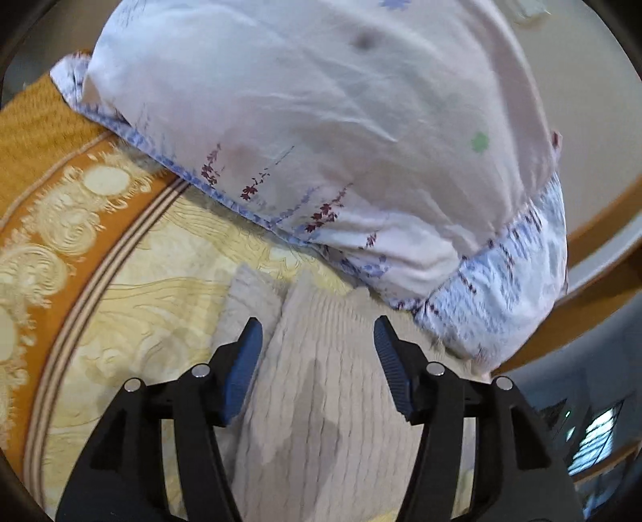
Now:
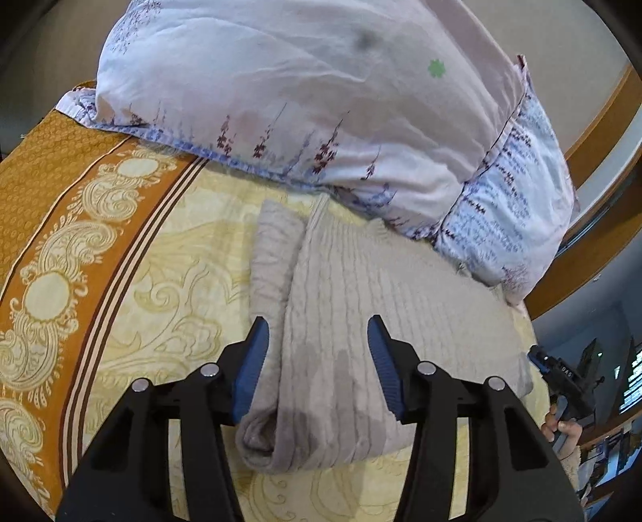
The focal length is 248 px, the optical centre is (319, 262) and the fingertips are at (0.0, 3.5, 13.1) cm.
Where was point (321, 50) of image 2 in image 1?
[357, 88]
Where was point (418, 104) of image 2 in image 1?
[447, 179]
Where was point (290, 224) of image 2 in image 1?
[266, 303]
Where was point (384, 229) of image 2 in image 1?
[368, 298]
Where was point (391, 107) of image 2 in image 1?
[415, 176]
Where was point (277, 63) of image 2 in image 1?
[296, 92]
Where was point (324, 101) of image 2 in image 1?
[342, 154]
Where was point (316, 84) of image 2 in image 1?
[337, 131]
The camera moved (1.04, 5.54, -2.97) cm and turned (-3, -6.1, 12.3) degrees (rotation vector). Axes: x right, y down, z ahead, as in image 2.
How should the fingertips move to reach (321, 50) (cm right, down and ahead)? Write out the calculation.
Same point in image 1: (357, 88)
Lens distortion: large, but it mostly cancels out here
With the camera's turn undone = (357, 88) rotated by (3, 6.1, -12.3) degrees = (345, 58)
Shift in x = 345 - 321 = 24 px
Pixels from centre = 345 - 319 = 26 px
Depth = (focal length · move right - pixels from centre · move ahead) / shift = (248 · 1.04 - 26 · (-2.97)) / 24 = (257.92 - (-77.22)) / 24 = 335.14 / 24 = 14.0 cm
Right of the camera ≈ 0.1 cm
Down from the camera ≈ -16.6 cm
From the fingertips = (right, down, depth) - fingertips = (0.1, -16.6, 14.0) - (0.0, 3.5, 13.1) = (0.1, -20.1, 0.9) cm
Between the fingers? no
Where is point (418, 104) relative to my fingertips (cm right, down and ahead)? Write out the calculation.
Same point in image 1: (447, 179)
Lens distortion: too large to triangulate
Depth ≈ 20.3 cm
Right of the camera ≈ 10.2 cm
Down from the camera ≈ -16.4 cm
From the fingertips = (right, down, depth) - fingertips = (10.2, -16.4, 20.3) - (0.0, 3.5, 13.1) = (10.2, -19.9, 7.2) cm
Between the fingers? no
